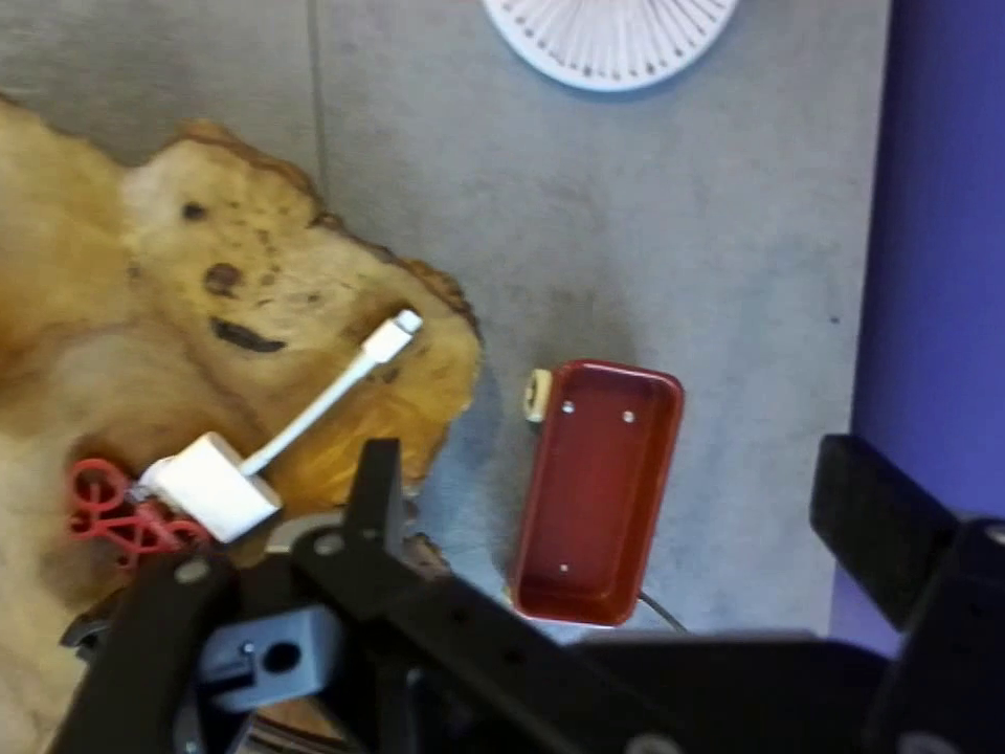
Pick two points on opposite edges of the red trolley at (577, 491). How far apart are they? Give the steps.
True span ≈ 5.6 cm
Opposite edges: (529, 483), (659, 505)
Span in the image = √((659 - 529)² + (505 - 483)²) = 132 px
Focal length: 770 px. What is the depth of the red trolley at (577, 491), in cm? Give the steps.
Depth = focal length · true span / span in the image = 770 · 5.6 / 132 = 32.7 cm
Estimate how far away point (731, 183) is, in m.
0.30
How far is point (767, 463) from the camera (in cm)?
33.7
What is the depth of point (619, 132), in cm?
29.4
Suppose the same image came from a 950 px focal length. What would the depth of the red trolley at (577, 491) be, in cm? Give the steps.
Depth = focal length · true span / span in the image = 950 · 5.6 / 132 = 40.3 cm
